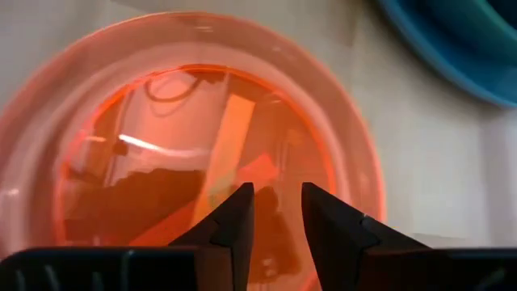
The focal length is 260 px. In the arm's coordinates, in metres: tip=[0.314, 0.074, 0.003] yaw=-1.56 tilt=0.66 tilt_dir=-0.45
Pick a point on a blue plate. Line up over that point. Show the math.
Blue plate: at (483, 76)
Where the gripper would land: (269, 192)
Gap right in the picture ≈ 0.141 m
Gap up in the picture ≈ 0.075 m
Picture right, in the arm's axes = (cos(yaw), sin(yaw)) = (cos(-1.56), sin(-1.56)) = (0.011, -1.000)
Picture up, in the arm's axes = (-sin(yaw), cos(yaw)) = (1.000, 0.011)
Move = gap right * picture right + gap up * picture up = 0.141 * (0.011, -1.000) + 0.075 * (1.000, 0.011) = (0.077, -0.140) m
Goal = tip + move = (0.314, 0.074) + (0.077, -0.140) = (0.391, -0.066) m
Length of the move = sqrt(0.077^2 + (-0.140)^2) = 0.160 m
Lined up before moving (within 0.02 m)? 0.160 >= 0.02, so no
